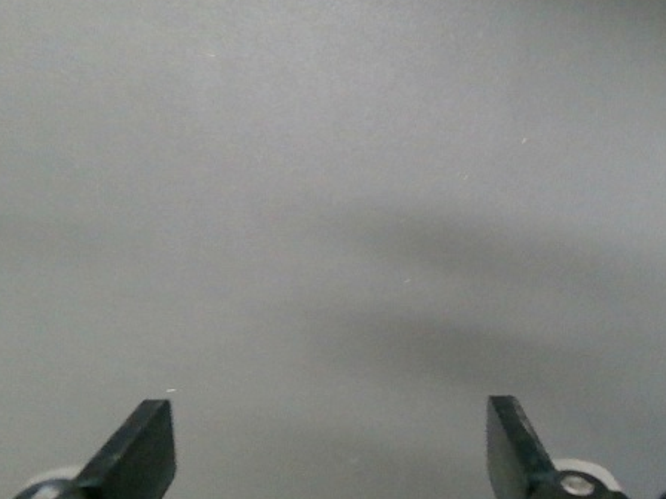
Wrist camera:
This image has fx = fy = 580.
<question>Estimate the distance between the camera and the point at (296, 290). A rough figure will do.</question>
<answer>About 444 millimetres.</answer>
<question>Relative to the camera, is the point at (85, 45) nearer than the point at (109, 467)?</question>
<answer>No.</answer>
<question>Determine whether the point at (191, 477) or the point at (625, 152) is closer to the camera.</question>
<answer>The point at (625, 152).</answer>
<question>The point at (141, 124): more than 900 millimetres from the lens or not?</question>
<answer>No.</answer>
